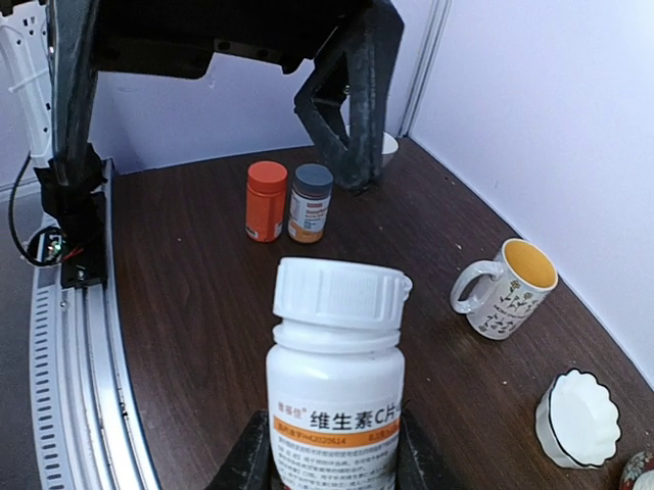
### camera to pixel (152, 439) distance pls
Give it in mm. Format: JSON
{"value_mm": 273}

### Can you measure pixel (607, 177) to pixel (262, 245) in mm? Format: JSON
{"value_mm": 601}

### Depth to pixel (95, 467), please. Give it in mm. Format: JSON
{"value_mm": 233}

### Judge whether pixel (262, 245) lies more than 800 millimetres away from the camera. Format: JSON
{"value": false}

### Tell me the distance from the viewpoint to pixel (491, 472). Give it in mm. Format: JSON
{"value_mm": 300}

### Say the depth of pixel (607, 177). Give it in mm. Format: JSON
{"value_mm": 472}

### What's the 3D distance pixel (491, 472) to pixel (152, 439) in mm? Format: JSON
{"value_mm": 361}

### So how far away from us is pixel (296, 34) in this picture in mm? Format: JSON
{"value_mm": 132}

